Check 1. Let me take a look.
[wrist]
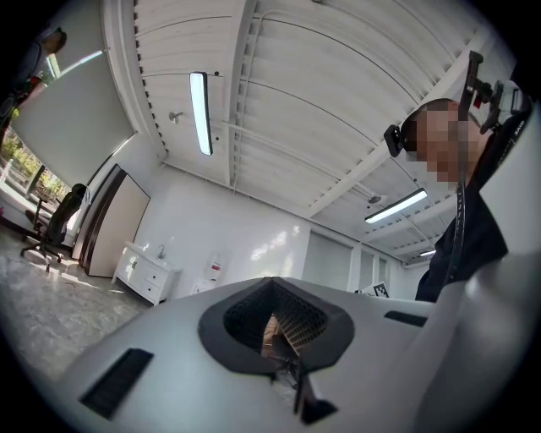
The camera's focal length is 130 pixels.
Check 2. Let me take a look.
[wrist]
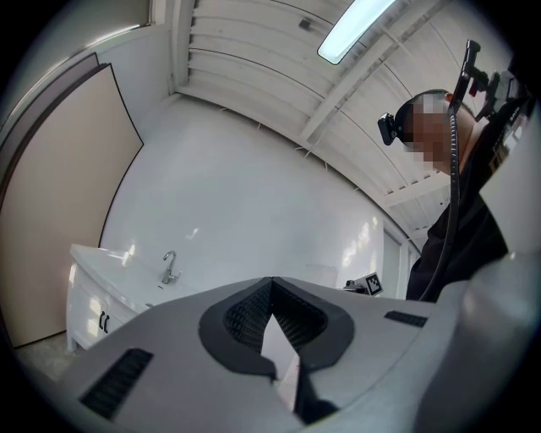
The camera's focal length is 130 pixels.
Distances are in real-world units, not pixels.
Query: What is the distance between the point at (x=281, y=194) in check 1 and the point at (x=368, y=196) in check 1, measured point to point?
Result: 177 centimeters
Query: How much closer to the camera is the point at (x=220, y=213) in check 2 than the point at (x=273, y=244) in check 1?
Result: 160 centimeters
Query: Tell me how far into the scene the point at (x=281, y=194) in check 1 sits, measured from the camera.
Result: 281 centimeters
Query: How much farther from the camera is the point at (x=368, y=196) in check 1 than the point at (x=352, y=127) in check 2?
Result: 78 centimeters
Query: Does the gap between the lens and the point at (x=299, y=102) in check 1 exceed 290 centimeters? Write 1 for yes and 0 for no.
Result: 0
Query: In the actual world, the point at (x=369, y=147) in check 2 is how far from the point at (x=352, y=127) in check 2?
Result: 39 centimeters
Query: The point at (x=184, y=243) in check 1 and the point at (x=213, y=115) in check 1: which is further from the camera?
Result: the point at (x=184, y=243) in check 1
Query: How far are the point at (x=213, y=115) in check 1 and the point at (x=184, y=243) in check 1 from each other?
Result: 232 centimeters
